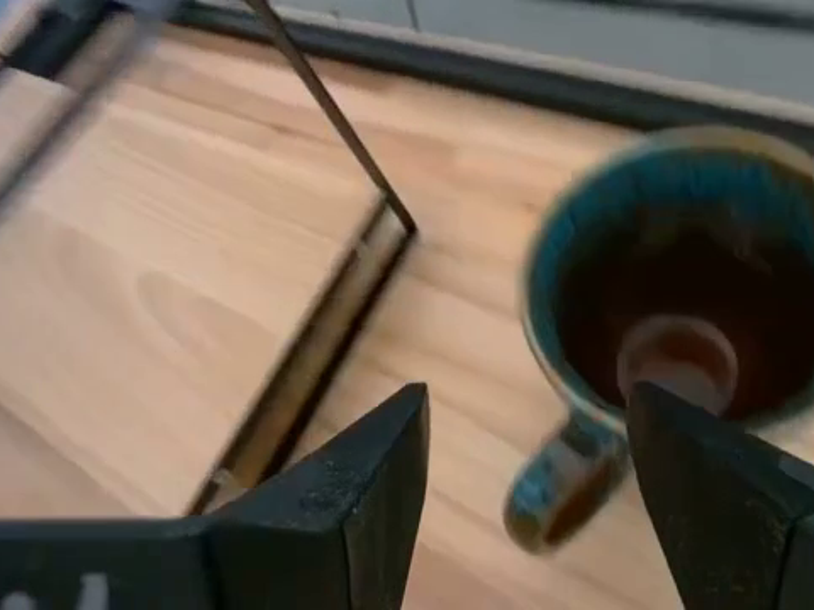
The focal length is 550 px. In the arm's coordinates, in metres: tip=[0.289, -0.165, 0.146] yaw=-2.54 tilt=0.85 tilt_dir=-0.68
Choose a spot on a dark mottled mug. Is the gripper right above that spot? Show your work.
Dark mottled mug: pixel (696, 166)
Going straight down, the gripper lands at: (617, 498)
Gap right in the picture ≈ 0.044 m
Gap up in the picture ≈ 0.085 m
Picture right, in the arm's axes = (cos(yaw), sin(yaw)) = (cos(-2.54), sin(-2.54)) = (-0.824, -0.566)
Picture up, in the arm's axes = (-sin(yaw), cos(yaw)) = (0.566, -0.824)
Move = gap right * picture right + gap up * picture up = 0.044 * (-0.824, -0.566) + 0.085 * (0.566, -0.824) = (0.012, -0.095) m
Target = tip + move = (0.289, -0.165) + (0.012, -0.095) = (0.301, -0.260) m
Distance to move = sqrt(0.012^2 + (-0.095)^2) = 0.096 m
Lined up (within 0.02 m)? 0.096 >= 0.02, so no
